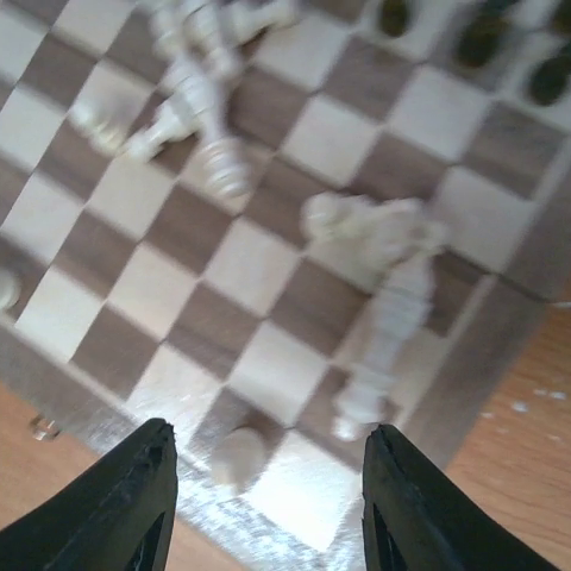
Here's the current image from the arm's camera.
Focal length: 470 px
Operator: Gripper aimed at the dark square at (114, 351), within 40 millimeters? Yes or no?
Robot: no
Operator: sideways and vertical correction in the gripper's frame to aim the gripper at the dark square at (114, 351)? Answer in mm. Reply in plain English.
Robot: Shift 66 millimeters left and 41 millimeters down.
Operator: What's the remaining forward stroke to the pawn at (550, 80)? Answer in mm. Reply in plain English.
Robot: Roughly 106 millimeters ahead of the tips.
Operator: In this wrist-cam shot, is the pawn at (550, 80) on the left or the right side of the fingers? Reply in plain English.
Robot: Going by the photo, right.
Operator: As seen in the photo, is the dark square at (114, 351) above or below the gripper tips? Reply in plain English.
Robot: In the photo, the dark square at (114, 351) is above the gripper tips.
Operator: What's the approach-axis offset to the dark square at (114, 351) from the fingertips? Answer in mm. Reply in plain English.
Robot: Looks like 86 millimeters.
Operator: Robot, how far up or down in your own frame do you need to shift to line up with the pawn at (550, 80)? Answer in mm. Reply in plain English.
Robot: I'd say 62 millimeters up.
